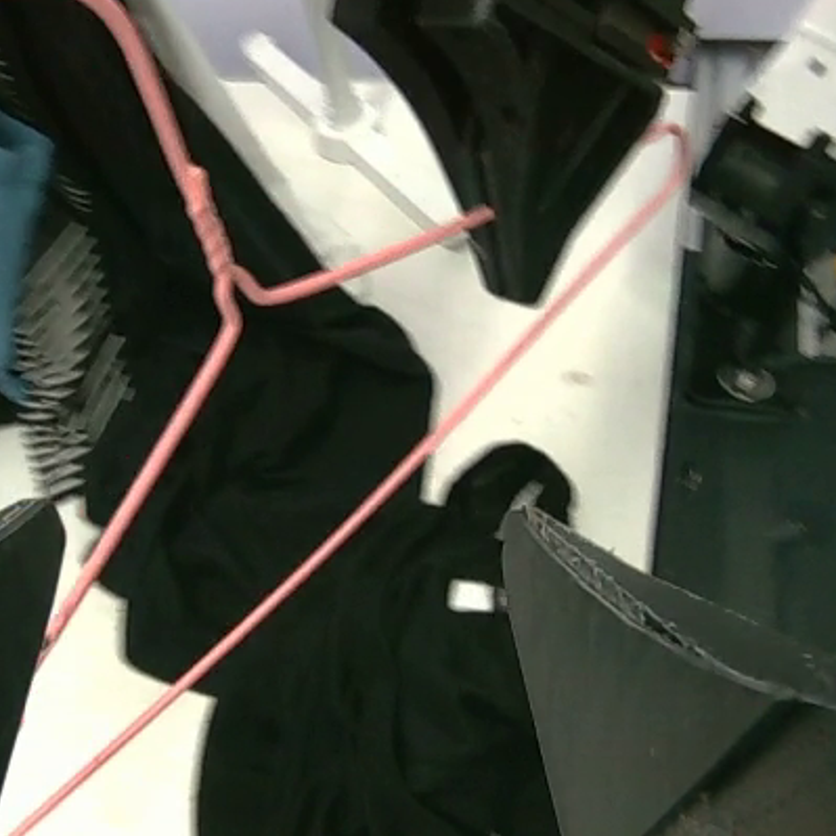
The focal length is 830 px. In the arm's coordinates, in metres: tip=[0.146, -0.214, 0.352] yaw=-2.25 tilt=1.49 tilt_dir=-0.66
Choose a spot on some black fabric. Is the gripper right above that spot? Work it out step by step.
Black fabric: pixel (374, 788)
Where the gripper would land: (396, 812)
Offset right in the picture ≈ -0.010 m
Offset up in the picture ≈ 0.010 m
Picture right, in the arm's axes = (cos(yaw), sin(yaw)) = (cos(-2.25), sin(-2.25)) = (-0.628, -0.778)
Picture up, in the arm's axes = (-sin(yaw), cos(yaw)) = (0.778, -0.628)
Move = offset right × picture right + offset up × picture up = -0.010 × (-0.628, -0.778) + 0.010 × (0.778, -0.628) = (0.014, 0.002) m
Goal = tip + move = (0.146, -0.214) + (0.014, 0.002) = (0.160, -0.212) m
Distance to move = √(0.014² + 0.002²) = 0.014 m
Lined up (within 0.02 m)? 0.014 < 0.02, so yes
